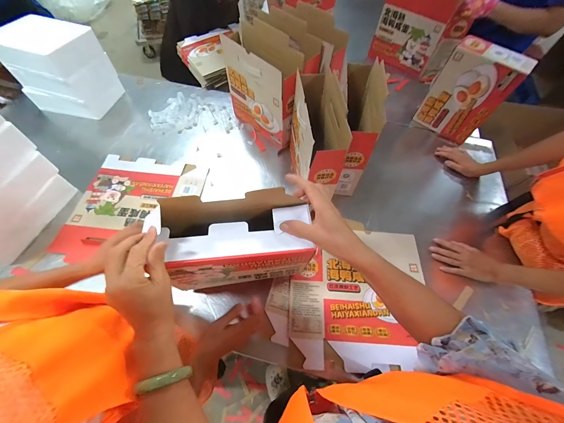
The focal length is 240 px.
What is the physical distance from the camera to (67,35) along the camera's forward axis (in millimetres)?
753

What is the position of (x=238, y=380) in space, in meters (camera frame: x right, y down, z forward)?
(-0.207, 0.798, 1.124)

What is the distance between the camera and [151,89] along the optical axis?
101.4cm

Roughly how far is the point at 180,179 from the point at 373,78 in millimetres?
649

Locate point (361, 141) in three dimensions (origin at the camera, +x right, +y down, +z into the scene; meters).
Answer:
(0.198, -0.175, 0.593)

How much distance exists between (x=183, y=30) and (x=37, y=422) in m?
1.445

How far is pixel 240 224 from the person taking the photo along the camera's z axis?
0.409m

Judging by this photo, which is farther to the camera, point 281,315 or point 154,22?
point 154,22

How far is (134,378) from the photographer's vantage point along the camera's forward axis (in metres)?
0.315

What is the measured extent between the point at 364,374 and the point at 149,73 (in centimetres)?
278.0

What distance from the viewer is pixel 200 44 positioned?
1085mm

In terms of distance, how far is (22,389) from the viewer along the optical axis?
222 millimetres

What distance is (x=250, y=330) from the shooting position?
1.519ft

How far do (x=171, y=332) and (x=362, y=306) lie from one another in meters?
0.453

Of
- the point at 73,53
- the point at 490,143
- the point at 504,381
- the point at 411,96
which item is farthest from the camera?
the point at 411,96

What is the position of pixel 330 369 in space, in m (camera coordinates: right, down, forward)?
(0.108, 0.356, 0.536)

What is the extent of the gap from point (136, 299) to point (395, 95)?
1.181 metres

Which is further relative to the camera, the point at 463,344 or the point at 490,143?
the point at 490,143

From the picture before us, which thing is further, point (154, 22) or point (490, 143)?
point (154, 22)

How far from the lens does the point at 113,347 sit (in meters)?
0.325

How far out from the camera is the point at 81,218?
2.289ft

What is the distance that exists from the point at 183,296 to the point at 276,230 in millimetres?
347

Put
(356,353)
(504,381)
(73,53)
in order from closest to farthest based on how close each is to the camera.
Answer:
(504,381)
(356,353)
(73,53)
